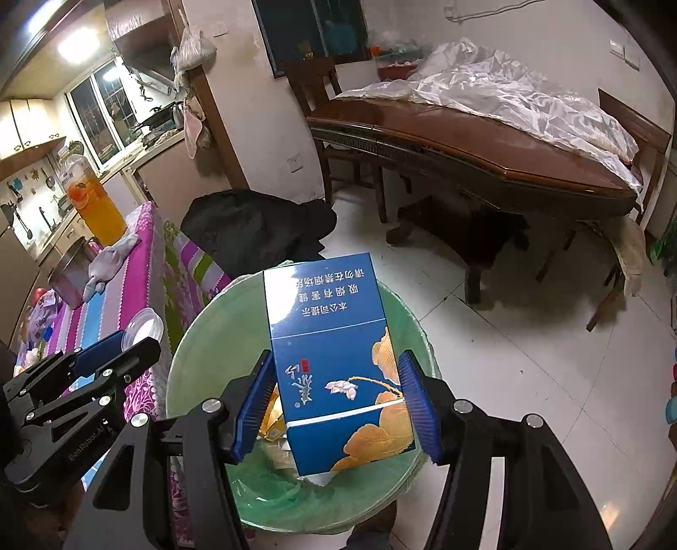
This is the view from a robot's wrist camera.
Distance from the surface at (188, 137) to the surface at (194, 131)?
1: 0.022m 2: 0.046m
2: 0.046m

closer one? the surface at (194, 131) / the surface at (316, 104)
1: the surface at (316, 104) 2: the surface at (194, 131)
2: the surface at (194, 131)

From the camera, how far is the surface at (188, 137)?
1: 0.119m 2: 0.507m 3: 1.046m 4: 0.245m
3: 1.046m

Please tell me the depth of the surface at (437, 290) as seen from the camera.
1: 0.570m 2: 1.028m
2: 1.028m

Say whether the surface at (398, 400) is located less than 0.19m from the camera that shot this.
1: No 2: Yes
2: Yes

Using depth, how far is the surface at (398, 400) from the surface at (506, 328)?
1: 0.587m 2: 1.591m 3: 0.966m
3: 0.966m

